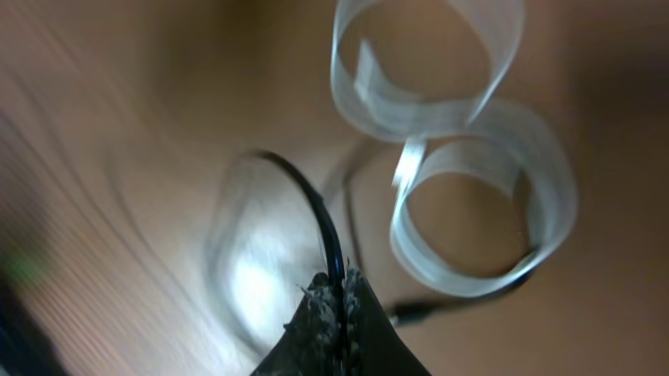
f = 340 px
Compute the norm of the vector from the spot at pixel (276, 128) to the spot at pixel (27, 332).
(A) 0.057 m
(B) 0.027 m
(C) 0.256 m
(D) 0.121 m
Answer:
(C) 0.256 m
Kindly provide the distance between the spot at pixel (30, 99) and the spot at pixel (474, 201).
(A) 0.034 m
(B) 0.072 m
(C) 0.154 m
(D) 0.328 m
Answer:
(D) 0.328 m
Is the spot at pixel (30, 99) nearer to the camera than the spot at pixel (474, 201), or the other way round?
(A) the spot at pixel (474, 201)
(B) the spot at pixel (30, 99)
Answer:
(A) the spot at pixel (474, 201)
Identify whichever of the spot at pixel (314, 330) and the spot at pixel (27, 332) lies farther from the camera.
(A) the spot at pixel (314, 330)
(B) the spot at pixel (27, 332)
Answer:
(B) the spot at pixel (27, 332)
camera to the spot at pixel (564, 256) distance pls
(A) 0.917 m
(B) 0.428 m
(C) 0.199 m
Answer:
(C) 0.199 m
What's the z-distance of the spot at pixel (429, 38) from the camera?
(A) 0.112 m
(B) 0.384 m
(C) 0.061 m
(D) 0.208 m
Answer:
(D) 0.208 m
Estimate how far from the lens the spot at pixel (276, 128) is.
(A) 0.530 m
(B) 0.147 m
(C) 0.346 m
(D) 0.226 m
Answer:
(D) 0.226 m
